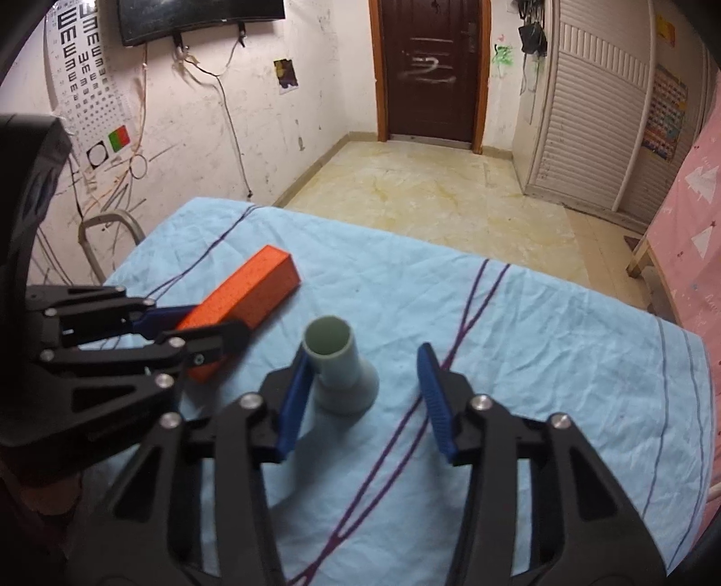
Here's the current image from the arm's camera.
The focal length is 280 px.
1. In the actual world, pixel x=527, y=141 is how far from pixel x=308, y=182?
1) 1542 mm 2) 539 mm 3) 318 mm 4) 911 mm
1
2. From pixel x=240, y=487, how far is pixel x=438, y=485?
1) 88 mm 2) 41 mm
1
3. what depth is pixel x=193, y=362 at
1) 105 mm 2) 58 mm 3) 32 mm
1
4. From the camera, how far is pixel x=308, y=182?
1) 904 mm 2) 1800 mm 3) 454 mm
2
